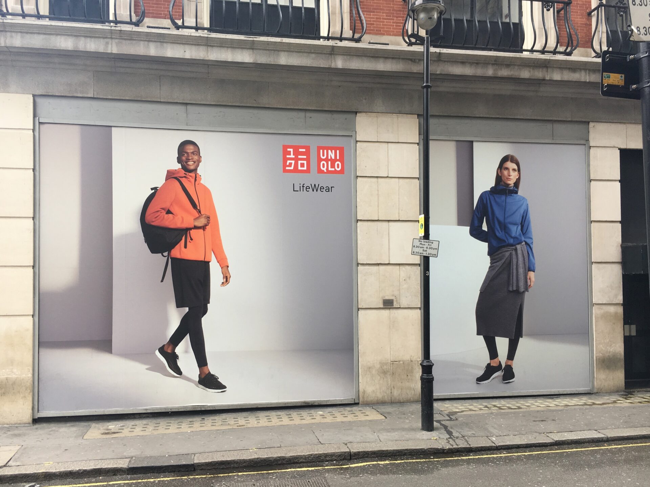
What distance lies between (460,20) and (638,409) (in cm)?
806

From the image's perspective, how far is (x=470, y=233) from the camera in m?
10.4

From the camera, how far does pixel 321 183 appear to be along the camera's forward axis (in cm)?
995

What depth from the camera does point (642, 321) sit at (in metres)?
11.2

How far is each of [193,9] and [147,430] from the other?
7.20 meters

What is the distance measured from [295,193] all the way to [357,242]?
1.45 metres

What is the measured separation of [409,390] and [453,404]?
0.83m

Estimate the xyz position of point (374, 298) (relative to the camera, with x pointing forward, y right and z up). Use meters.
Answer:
(9.95, 0.91, -1.00)

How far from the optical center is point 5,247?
8734mm

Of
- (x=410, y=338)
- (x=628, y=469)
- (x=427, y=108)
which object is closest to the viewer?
(x=628, y=469)

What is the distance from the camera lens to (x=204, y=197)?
951cm

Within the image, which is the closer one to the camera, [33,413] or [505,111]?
[33,413]

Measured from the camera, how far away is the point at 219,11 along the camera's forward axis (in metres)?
10.0

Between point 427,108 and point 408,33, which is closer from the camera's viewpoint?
point 427,108

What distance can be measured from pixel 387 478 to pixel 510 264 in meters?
5.34

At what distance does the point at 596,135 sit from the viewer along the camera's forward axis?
1085cm

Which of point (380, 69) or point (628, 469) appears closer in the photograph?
point (628, 469)

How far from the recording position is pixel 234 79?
9562 mm

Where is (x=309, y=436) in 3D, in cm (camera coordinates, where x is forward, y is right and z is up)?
(791, -22, -280)

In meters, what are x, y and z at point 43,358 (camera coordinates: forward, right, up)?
(8.88, -4.60, -1.88)

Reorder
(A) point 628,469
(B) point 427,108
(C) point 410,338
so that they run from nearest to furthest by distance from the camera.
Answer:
(A) point 628,469, (B) point 427,108, (C) point 410,338

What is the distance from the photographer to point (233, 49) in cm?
912

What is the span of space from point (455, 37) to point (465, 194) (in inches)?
130
